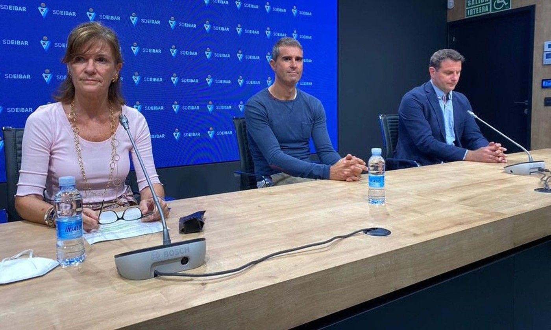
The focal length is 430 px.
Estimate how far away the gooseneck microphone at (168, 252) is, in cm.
84.8
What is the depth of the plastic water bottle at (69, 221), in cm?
93.7
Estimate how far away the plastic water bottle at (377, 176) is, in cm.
146.7
